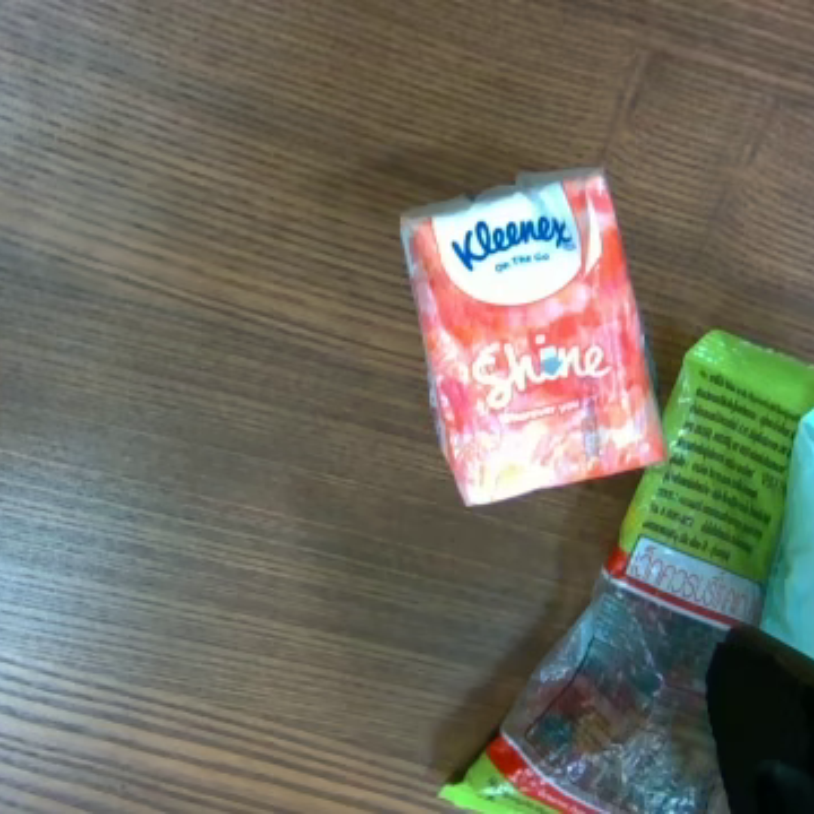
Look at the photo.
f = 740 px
Longest side of the small red packet at (543, 405) — how long?
A. 1.4 in B. 2.9 in
=> B
Set the gripper width for the small red packet at (543, 405): how wide is it?
A. 1.2 in B. 2.0 in
=> B
